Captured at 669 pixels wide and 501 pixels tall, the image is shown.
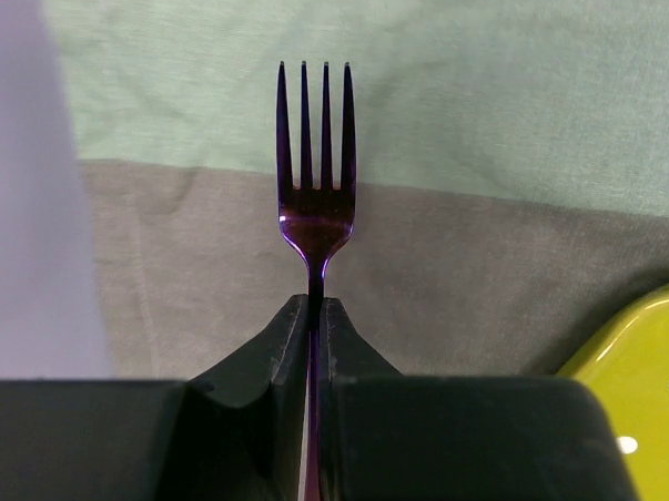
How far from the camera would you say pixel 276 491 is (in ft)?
0.24

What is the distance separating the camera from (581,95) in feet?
0.40

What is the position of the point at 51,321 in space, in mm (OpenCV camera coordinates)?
(-149, 38, 225)

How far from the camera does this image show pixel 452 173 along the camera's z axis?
0.14m

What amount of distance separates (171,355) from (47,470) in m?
0.17

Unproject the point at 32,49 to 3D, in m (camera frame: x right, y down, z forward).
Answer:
(-0.116, -0.077, 0.165)

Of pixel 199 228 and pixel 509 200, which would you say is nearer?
pixel 509 200

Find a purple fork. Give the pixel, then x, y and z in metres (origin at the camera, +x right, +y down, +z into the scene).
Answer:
(313, 195), at (-0.006, -0.017, 0.133)

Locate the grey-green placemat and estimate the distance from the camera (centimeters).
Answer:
(482, 239), 14.1 centimeters

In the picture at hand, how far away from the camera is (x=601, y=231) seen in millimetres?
130

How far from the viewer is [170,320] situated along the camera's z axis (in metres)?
0.19

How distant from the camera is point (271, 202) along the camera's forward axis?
0.16 m

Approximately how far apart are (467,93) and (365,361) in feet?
0.28

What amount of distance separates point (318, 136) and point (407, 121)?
0.03m

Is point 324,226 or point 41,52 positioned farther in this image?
point 41,52

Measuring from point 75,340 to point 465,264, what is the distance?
198 mm

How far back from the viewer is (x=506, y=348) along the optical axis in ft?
0.49

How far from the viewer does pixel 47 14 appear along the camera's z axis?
153 mm

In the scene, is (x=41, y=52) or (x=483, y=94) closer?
(x=483, y=94)
